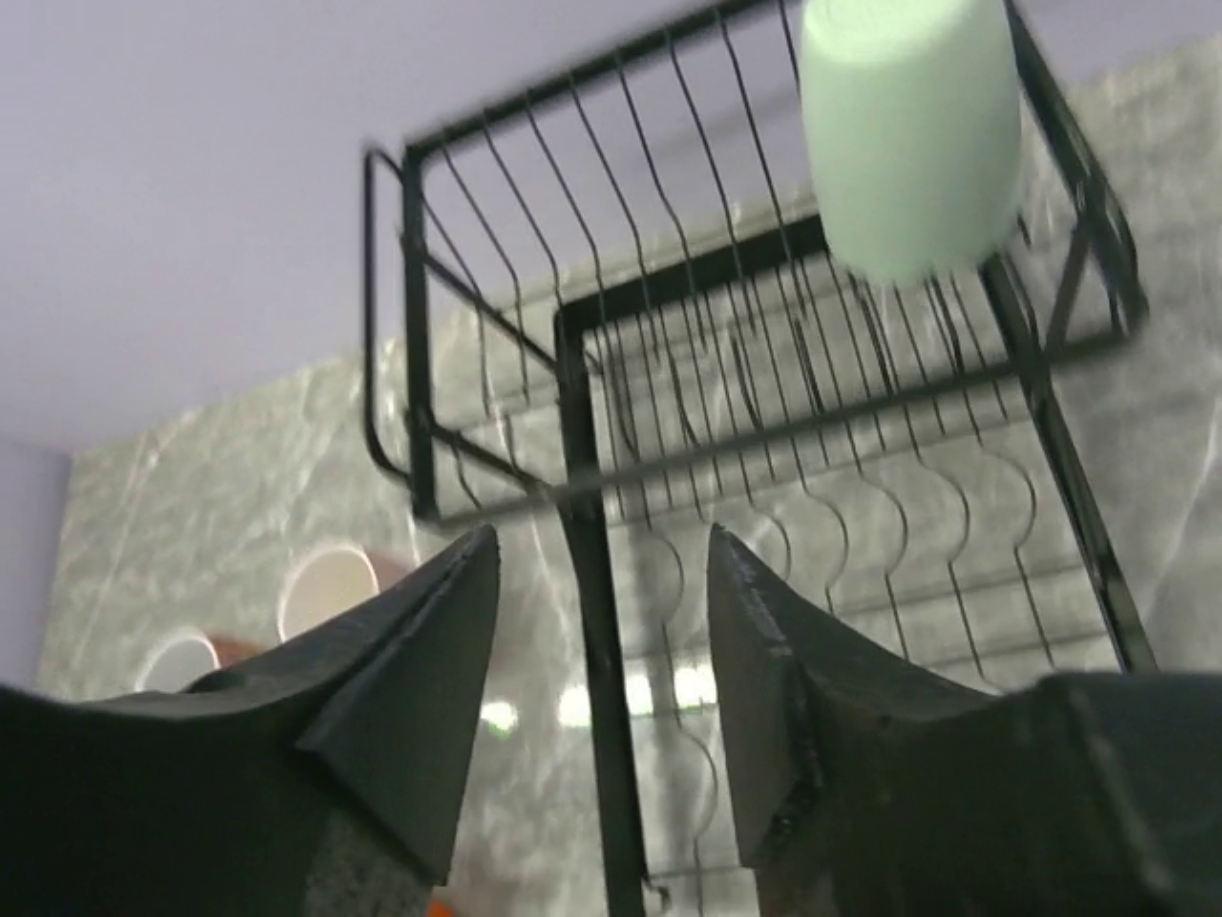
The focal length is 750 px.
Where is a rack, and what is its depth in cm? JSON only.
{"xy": [655, 386], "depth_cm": 56.4}
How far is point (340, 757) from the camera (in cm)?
7.0
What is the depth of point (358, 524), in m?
0.638
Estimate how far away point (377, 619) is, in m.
0.097
